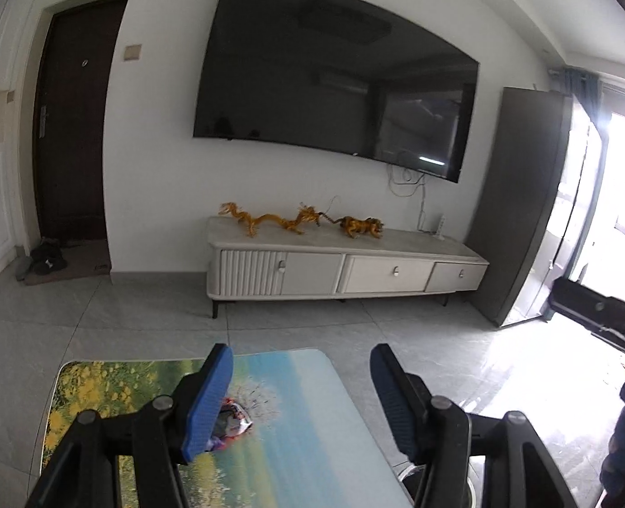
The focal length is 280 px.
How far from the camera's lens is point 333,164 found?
1400 millimetres

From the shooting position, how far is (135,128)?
1017 millimetres

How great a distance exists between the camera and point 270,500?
268 millimetres

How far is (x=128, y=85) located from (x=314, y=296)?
1.415 m

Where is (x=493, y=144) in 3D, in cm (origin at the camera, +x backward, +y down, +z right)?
(-166.5, -85.7, 136.8)

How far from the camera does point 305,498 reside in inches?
11.03

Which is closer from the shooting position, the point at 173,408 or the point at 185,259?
the point at 173,408

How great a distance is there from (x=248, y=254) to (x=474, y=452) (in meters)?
1.153

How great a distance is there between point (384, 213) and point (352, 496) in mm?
1527

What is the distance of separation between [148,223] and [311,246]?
84.1cm

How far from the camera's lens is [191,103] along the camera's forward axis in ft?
3.462

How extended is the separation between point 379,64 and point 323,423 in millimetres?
1496

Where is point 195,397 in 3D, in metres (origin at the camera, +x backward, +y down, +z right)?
(-0.074, 0.045, -0.037)

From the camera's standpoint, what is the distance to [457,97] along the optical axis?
4.380ft

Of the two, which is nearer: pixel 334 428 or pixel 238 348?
pixel 334 428

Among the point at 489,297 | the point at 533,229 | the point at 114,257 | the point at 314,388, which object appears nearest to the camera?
the point at 314,388

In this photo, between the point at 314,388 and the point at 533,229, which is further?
the point at 533,229

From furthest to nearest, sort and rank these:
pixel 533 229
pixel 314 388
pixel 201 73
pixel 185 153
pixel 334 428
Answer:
pixel 533 229
pixel 185 153
pixel 201 73
pixel 314 388
pixel 334 428

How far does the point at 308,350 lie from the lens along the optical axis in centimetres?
57.0

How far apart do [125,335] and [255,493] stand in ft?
3.493

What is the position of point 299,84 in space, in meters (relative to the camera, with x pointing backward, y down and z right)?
(-1.110, -0.781, -0.052)

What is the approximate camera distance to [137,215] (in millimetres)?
1203

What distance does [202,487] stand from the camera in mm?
262
